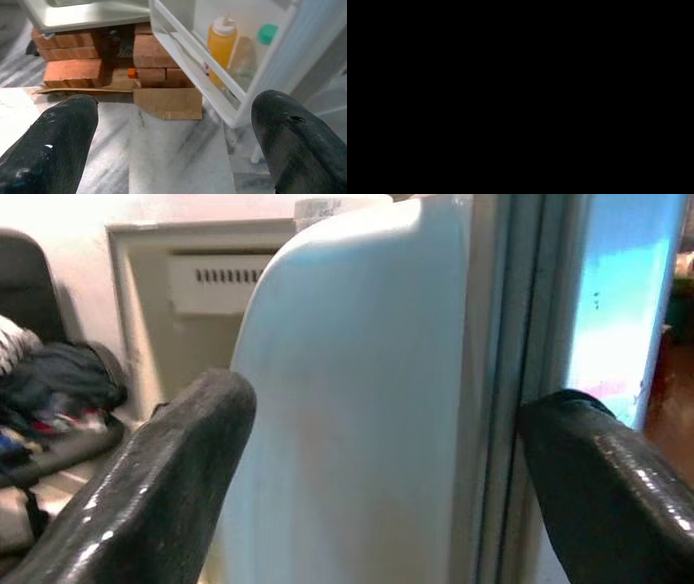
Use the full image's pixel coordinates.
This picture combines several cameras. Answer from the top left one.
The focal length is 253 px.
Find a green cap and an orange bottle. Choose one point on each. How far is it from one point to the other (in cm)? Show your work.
Green cap: pixel (266, 32), depth ≈ 39.4 cm
Orange bottle: pixel (223, 40), depth ≈ 44.1 cm
Gap in the image plane ≈ 5.6 cm
Depth gap = 44.1 - 39.4 = 4.7 cm
Straight-line distance = √(gap in the image plane² + depth gap²) = √(5.6² + 4.7²) = 7.3 cm
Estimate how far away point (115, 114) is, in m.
0.874
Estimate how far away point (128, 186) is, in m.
0.756
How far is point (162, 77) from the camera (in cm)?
82.7
